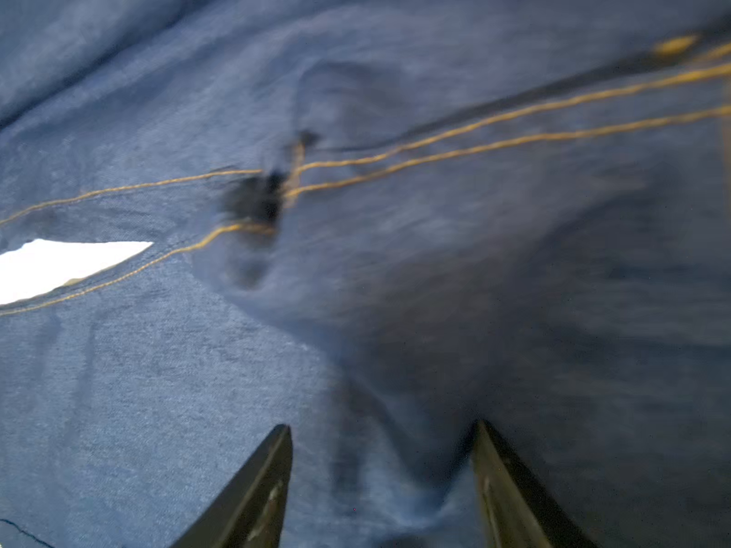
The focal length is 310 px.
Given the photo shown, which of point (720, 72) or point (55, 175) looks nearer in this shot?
point (720, 72)

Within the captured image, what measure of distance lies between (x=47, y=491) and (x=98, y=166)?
0.664 ft

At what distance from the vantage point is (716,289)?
0.07 meters

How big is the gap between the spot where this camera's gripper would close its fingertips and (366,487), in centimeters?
2.3

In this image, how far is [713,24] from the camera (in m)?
0.06

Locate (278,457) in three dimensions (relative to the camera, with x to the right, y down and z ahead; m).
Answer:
(-0.024, 0.049, 0.089)

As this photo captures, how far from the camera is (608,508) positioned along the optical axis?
78 mm

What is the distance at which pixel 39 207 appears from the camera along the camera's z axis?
0.563 feet

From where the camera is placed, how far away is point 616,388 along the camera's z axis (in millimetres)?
76

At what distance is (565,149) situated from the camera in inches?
2.93

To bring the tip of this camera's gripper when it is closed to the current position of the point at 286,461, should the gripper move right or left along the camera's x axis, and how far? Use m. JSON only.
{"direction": "left", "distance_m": 0.027}

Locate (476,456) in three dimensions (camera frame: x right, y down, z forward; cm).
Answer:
(3.1, 4.7, 8.4)

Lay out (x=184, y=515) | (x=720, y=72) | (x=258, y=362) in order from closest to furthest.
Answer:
(x=720, y=72)
(x=258, y=362)
(x=184, y=515)

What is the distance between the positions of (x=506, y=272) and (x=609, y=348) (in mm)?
31

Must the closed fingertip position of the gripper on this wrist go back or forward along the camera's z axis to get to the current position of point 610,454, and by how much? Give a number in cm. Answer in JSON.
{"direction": "back", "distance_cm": 1.8}

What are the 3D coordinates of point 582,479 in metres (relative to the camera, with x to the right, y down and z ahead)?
(0.058, 0.051, 0.080)

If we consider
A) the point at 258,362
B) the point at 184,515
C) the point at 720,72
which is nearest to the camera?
the point at 720,72

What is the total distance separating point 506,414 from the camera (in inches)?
3.44

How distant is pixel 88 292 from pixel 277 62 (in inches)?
5.86

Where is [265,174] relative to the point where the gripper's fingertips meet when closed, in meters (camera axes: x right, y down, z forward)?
(-0.037, -0.080, 0.008)

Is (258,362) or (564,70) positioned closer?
(564,70)

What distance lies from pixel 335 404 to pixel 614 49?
124 millimetres

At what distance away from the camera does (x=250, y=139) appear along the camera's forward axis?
105 mm

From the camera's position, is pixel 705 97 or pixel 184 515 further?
pixel 184 515

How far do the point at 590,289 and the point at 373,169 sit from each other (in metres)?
0.07

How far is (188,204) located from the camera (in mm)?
122

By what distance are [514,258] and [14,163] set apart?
258 mm
